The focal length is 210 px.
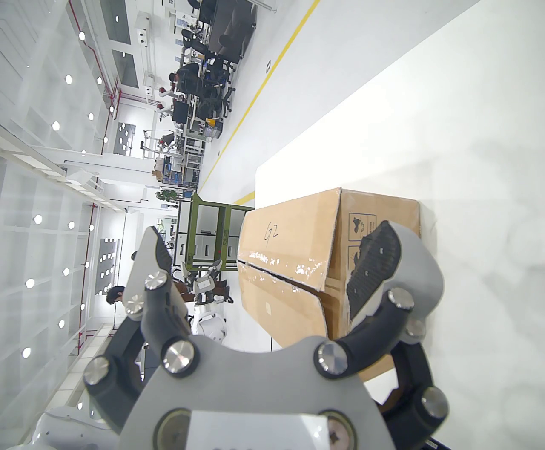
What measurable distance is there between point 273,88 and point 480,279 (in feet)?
9.503

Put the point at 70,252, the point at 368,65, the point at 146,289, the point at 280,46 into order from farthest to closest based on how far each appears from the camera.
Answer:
the point at 70,252, the point at 280,46, the point at 368,65, the point at 146,289

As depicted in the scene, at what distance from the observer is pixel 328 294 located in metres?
0.241

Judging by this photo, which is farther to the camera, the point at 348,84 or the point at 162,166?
the point at 162,166

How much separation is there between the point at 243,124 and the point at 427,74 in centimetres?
362.9

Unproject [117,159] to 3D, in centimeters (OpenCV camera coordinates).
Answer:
(-369.0, -152.4, 507.0)

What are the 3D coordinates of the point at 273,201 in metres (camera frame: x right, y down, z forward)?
(0.035, -0.064, 0.752)

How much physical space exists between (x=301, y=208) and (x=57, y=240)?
6.878 meters

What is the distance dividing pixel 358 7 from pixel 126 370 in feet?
6.925

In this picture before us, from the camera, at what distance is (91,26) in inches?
169.44

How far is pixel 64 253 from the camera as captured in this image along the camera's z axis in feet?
16.641

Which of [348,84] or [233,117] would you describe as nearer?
[348,84]

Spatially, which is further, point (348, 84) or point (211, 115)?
point (211, 115)

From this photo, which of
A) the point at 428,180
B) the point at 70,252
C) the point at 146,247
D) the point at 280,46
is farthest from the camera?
the point at 70,252

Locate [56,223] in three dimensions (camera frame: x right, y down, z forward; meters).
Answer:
(-5.082, 0.091, 4.813)

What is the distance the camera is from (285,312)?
12.29 inches

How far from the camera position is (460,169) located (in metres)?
0.246

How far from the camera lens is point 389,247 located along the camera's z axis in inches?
3.24

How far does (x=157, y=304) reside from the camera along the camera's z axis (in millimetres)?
76

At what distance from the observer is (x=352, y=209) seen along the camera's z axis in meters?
0.232

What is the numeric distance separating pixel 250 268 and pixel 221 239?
1.731m

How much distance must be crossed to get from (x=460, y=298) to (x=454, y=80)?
292mm

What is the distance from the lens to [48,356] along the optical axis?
418.5 centimetres
